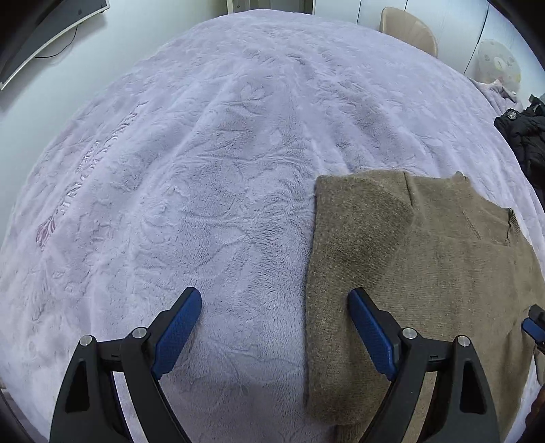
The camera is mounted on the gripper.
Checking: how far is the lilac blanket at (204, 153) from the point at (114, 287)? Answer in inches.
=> approx 5.0 inches
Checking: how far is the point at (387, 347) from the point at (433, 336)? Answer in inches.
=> approx 3.7 inches
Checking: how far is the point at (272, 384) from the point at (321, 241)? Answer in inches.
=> approx 3.7 inches
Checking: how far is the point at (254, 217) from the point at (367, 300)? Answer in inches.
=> approx 3.5 inches
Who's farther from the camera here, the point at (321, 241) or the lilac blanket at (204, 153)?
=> The lilac blanket at (204, 153) is farther.
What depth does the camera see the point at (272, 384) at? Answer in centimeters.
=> Estimated at 10.0 centimeters.
